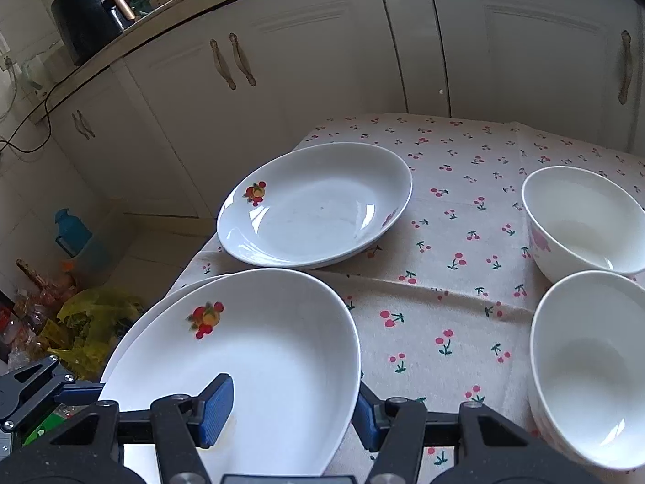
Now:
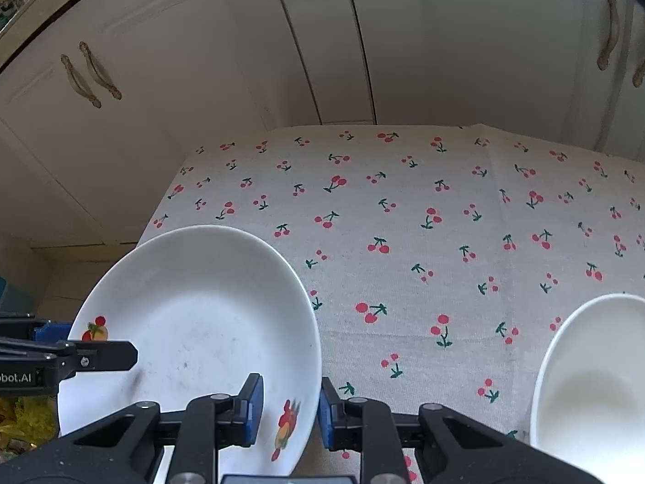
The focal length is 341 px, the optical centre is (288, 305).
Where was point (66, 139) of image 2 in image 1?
[195, 111]
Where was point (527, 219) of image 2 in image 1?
[537, 167]
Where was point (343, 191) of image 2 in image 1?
[426, 145]
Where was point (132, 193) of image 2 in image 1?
[240, 170]
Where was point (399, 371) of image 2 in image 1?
[455, 217]
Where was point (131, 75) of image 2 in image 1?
[268, 68]
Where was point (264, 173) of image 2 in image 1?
[377, 133]
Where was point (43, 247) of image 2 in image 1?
[134, 213]
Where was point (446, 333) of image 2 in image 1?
[483, 204]
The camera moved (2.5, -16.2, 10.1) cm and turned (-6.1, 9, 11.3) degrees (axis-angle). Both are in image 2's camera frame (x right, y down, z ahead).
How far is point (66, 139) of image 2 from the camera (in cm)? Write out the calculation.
In image 1: (195, 111)
Lens distortion: too large to triangulate
Depth ~ 59.0 cm
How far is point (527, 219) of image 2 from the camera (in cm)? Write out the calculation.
In image 1: (537, 167)
Lens distortion: too large to triangulate
Depth ~ 18.0 cm
